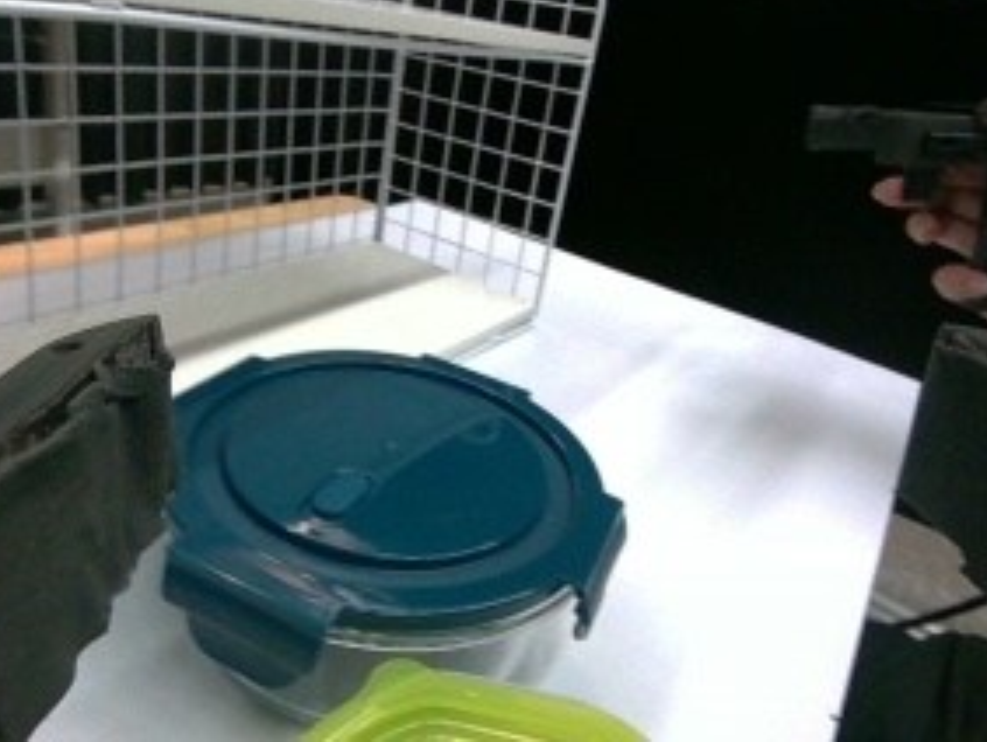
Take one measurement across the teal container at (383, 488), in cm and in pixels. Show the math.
Physical size ≈ 13.7 cm
Edges: (173, 535), (624, 535)
Apparent size = 624 − 173 = 451 px
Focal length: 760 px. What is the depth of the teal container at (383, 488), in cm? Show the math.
Depth = focal length × physical size / apparent size = 760 × 13.7 / 451 = 23.1 cm
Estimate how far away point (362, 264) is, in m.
0.569
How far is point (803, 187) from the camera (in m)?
1.219
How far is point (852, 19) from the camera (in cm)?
112.8
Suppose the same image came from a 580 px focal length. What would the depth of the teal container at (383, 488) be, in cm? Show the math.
Depth = focal length × physical size / apparent size = 580 × 13.7 / 451 = 17.6 cm
